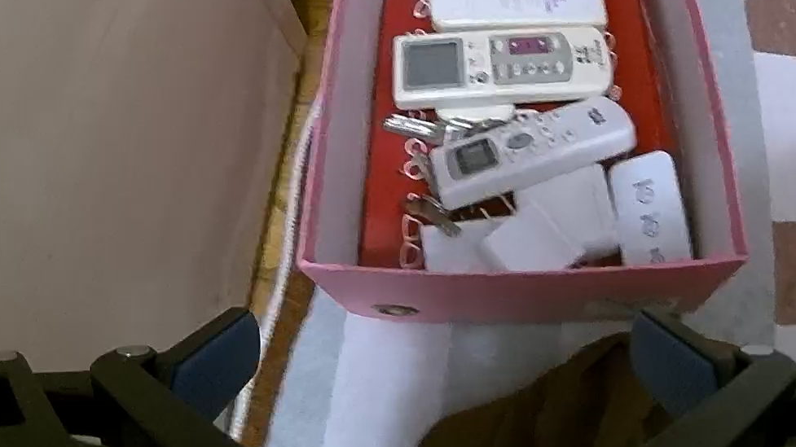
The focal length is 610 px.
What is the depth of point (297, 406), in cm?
34.9
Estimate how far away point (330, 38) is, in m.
0.324
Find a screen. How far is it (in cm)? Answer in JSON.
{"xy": [434, 65], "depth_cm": 39.3}
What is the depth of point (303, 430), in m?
0.342
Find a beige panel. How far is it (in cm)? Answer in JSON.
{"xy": [6, 62], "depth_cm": 17.8}
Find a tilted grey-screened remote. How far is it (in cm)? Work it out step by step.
Position in the image: (533, 153)
Edge pixels: (432, 184), (628, 115)
Apparent span = sqrt((628 - 432)**2 + (184 - 115)**2) = 208 px
Real span ~ 12.5 cm
Distance from the camera = focal length * real span / apparent span = 610 * 12.5 / 208 = 36.7 cm
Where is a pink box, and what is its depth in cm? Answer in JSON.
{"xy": [350, 127], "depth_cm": 36.0}
